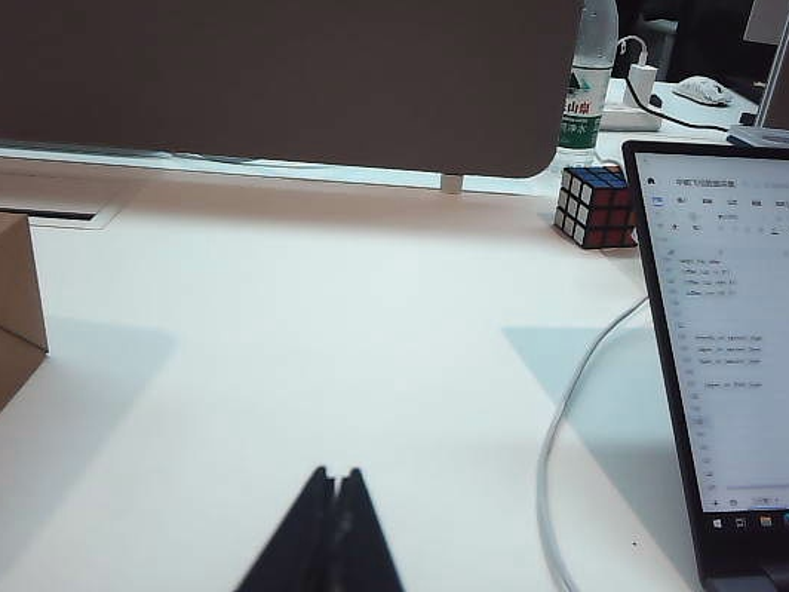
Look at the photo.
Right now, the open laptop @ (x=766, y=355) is 0.275 meters from the gripper tips.
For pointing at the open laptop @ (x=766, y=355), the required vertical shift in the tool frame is down.
